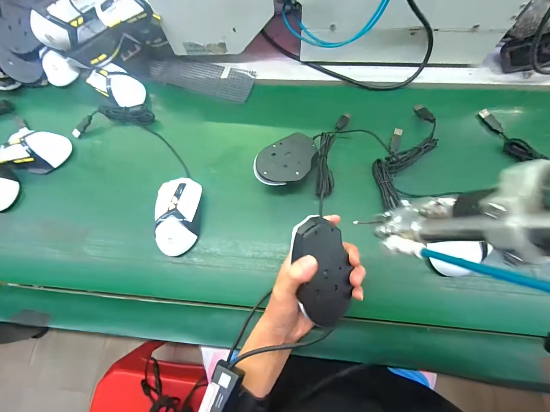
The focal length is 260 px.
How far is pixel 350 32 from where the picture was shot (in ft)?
1.416

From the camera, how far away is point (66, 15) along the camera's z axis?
0.447 meters

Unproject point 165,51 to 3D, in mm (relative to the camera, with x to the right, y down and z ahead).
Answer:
(-222, -312, 522)

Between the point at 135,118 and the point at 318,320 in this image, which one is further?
the point at 135,118

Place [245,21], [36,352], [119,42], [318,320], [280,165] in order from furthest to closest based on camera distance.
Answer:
1. [36,352]
2. [119,42]
3. [245,21]
4. [280,165]
5. [318,320]

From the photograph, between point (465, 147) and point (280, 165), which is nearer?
point (280, 165)

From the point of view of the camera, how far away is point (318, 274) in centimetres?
28.6

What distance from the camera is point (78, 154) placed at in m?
0.483

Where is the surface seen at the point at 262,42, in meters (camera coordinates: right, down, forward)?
(-0.026, -0.345, 0.548)

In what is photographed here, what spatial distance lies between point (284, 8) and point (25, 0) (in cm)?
50.0

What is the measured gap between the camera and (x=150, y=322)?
1.338ft

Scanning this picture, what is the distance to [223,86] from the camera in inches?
20.00

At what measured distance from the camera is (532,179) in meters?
0.118

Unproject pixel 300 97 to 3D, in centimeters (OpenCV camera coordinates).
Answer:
(5.0, -21.7, 51.8)

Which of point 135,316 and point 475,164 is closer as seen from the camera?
point 135,316

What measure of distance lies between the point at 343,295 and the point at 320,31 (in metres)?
0.420

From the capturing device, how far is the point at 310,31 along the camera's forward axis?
0.436 m

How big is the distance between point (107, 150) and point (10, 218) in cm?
20.4

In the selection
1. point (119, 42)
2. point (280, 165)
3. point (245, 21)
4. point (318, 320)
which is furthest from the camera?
point (119, 42)

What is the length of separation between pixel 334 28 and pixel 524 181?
0.422 meters

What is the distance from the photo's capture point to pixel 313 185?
1.341 ft

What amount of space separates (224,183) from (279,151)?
0.359ft

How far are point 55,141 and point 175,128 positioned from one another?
21.9 cm
